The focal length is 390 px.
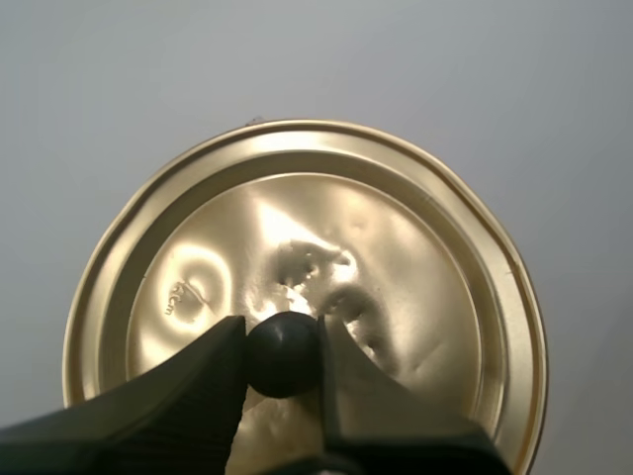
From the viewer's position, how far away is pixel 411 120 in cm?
25.5

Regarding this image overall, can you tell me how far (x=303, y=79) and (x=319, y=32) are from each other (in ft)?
0.121

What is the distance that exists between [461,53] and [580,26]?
3.38 inches

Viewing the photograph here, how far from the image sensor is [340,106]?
25.7 centimetres

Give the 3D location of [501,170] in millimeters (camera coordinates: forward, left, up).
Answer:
(252, -117, 43)

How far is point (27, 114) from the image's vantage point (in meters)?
0.262

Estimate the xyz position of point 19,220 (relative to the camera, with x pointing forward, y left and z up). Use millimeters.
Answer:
(252, 202, 11)

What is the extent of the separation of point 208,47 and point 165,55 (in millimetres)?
30

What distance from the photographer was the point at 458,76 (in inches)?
10.20

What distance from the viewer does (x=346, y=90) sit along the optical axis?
25.9 cm

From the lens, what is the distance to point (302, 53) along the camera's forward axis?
0.263 metres

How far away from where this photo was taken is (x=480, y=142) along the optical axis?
10.09 inches

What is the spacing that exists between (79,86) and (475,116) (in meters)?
0.273

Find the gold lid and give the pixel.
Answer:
(396, 267)

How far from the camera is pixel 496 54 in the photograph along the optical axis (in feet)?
0.856
